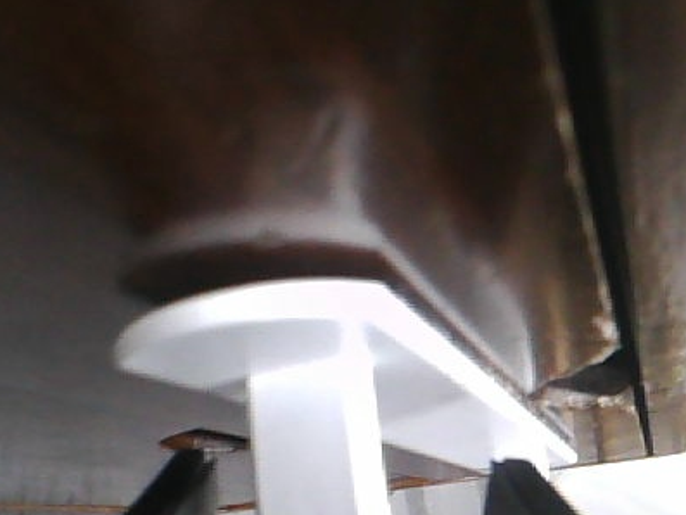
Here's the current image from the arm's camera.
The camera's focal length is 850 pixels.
**How far is the surface at (375, 121) from me, looking through this camera?**
approx. 2.6 inches

**Range to the surface at (152, 465)?**
approx. 8.2 inches

**Checking: how far is the surface at (607, 384) from my camera right now?**
approx. 7.0 inches

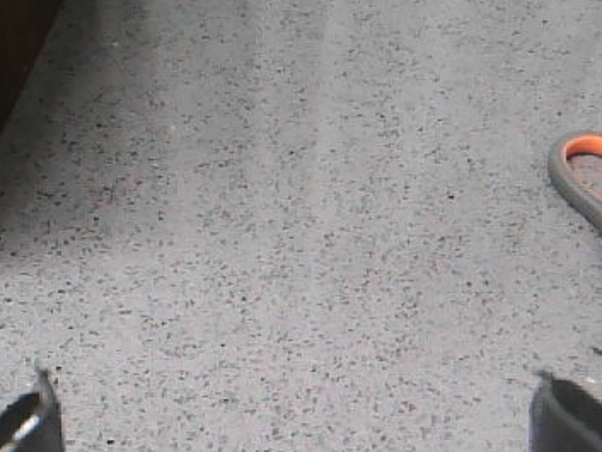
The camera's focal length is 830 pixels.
**How far is the surface at (214, 133) from me, looking through this camera?**
approx. 15.5 inches

**Range to the surface at (422, 190)?**
approx. 14.8 inches

**Checking: how far is the surface at (36, 263) from my camera right now?**
approx. 13.3 inches

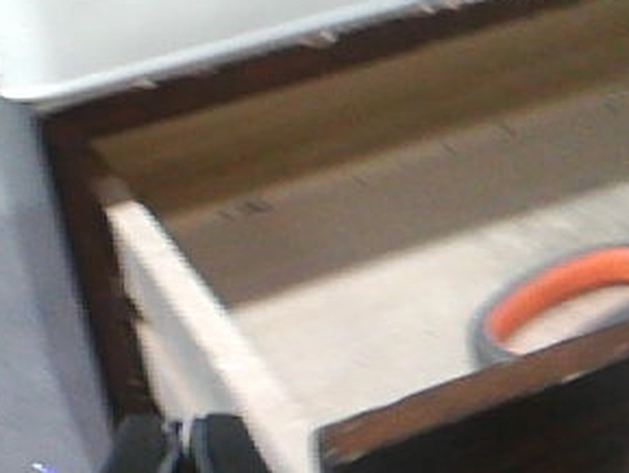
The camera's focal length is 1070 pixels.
**How far is the surface at (325, 290) from me, looking through this camera?**
approx. 14.4 inches

**Range to the surface at (142, 406)?**
approx. 12.6 inches

**Checking: how far is the surface at (571, 256) from my camera right now?**
approx. 14.2 inches

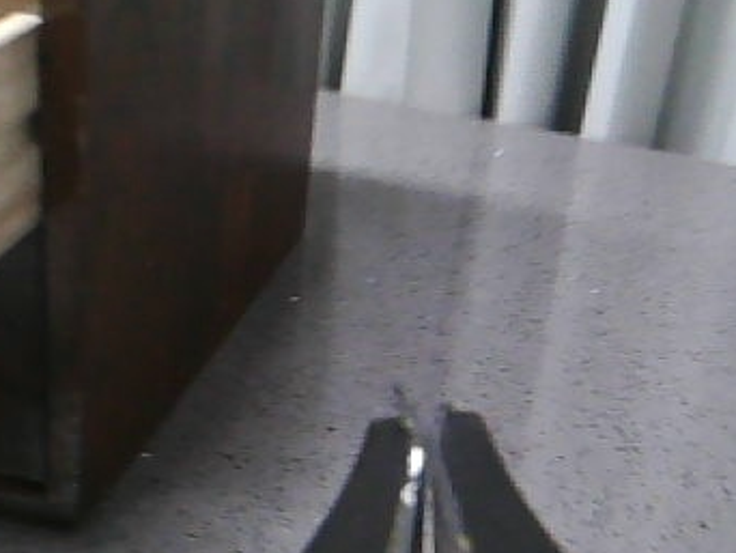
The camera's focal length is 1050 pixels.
**How far is the surface at (440, 308) from me, looking through this camera?**
approx. 20.3 inches

**Range to the surface at (177, 20)?**
approx. 13.5 inches

**Checking: how far is the surface at (392, 227) from my camera right now?**
approx. 23.4 inches

